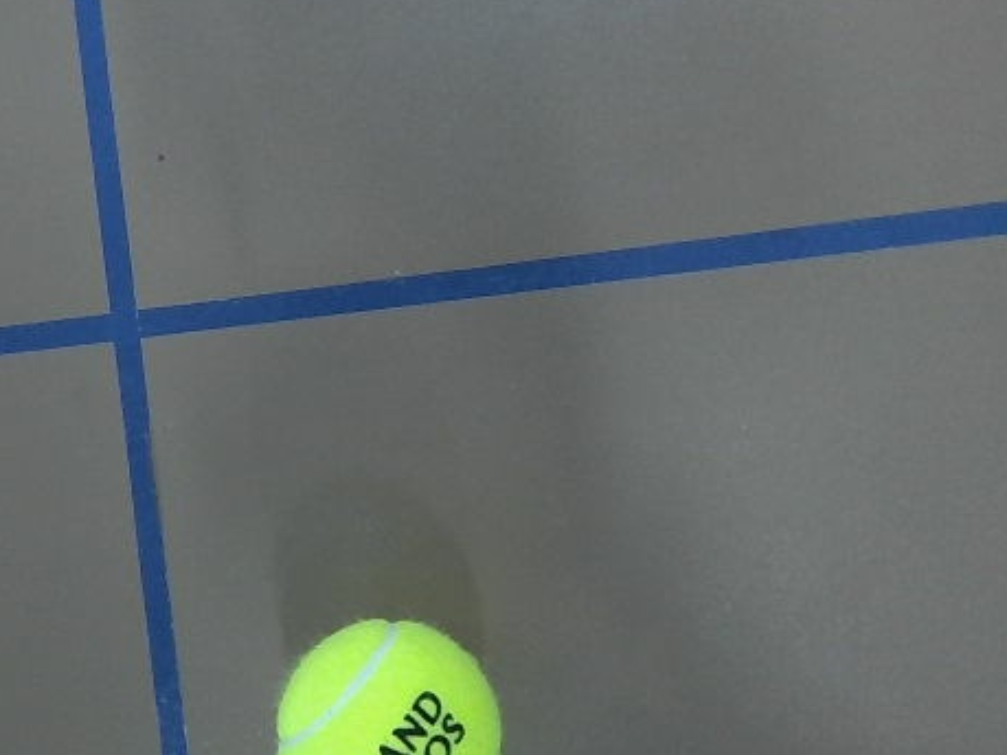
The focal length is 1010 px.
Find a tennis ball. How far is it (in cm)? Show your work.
Pixel: (389, 712)
Opposite edges: (279, 715), (499, 715)
Apparent size = 499 − 279 = 220 px
Real size ≈ 6.6 cm
Distance = focal length × real size / apparent size = 1010 × 6.6 / 220 = 30.3 cm
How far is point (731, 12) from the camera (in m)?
0.32
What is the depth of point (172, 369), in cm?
36.1
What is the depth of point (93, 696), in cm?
37.0
